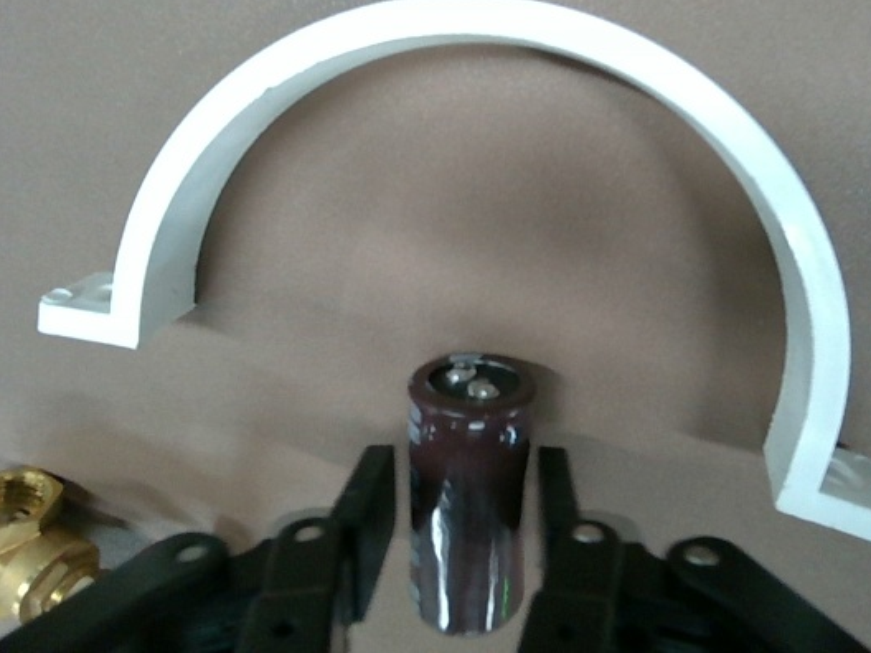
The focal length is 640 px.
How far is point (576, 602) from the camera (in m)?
0.091
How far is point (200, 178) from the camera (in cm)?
14.4
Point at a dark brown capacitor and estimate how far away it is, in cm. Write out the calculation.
Location: (470, 398)
Edges: (411, 493), (522, 493)
Apparent size = 522 - 411 = 111 px
Real size ≈ 2.5 cm
Distance from the camera = focal length × real size / apparent size = 640 × 2.5 / 111 = 14.4 cm
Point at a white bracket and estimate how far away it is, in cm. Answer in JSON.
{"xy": [830, 487], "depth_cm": 13.8}
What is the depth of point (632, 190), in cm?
14.7
